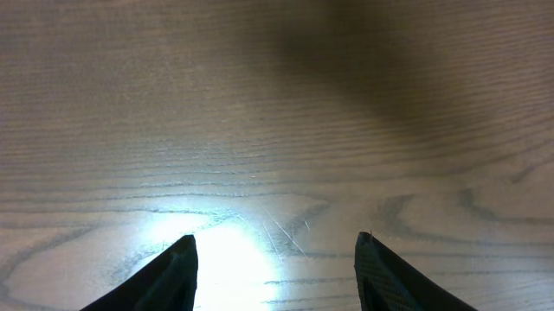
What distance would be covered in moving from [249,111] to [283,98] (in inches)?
1.17

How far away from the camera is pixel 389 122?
241 millimetres

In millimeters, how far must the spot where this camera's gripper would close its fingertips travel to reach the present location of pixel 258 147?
144

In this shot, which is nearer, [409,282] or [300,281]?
[409,282]

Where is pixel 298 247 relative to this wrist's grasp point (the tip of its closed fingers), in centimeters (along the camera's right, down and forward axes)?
(2.1, 4.6, 14.8)

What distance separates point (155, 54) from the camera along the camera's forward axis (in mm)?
218

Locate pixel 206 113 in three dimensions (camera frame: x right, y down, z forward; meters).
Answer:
(-0.055, -0.033, 0.226)

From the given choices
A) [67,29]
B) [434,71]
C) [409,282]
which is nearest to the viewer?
[409,282]

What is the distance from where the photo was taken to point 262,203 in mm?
237

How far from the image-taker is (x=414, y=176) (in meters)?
0.248

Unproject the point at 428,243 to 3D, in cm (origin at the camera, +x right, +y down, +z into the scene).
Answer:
(14.1, 8.1, 25.5)

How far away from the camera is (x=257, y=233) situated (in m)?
0.239

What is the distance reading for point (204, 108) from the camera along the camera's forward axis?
225 mm

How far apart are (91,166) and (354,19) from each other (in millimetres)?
243

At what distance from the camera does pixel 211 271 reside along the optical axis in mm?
238

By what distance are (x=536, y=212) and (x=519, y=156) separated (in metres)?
0.058

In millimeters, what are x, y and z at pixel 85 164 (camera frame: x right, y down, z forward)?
(-149, 8, 220)

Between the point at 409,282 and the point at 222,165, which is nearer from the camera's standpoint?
the point at 409,282

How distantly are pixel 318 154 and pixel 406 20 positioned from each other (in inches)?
5.33

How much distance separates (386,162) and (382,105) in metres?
0.049

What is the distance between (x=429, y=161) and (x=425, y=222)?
0.056 metres

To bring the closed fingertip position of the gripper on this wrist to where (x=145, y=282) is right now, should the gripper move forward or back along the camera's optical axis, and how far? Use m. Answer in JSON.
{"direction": "back", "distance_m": 0.032}

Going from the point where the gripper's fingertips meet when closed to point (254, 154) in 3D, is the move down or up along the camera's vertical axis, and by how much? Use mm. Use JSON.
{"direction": "up", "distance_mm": 35}

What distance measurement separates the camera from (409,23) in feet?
0.772

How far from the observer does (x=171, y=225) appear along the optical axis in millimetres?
231

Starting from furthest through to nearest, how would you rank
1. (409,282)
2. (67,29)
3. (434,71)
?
(434,71) → (67,29) → (409,282)
